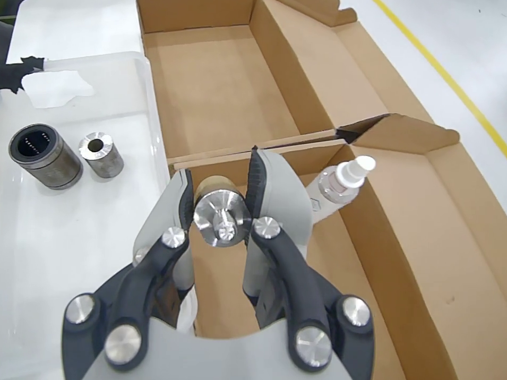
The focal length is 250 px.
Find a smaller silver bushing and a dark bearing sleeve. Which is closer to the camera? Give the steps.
Smaller silver bushing: at (100, 155), depth ≈ 28.6 cm
Dark bearing sleeve: at (44, 155), depth ≈ 25.9 cm
Depths: 25.9 < 28.6
Closer to the camera: dark bearing sleeve
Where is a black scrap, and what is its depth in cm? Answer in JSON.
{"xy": [12, 74], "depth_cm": 27.4}
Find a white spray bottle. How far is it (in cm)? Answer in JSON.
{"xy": [342, 180], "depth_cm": 22.2}
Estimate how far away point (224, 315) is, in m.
0.27
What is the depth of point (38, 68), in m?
0.28
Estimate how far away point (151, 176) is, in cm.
33.4
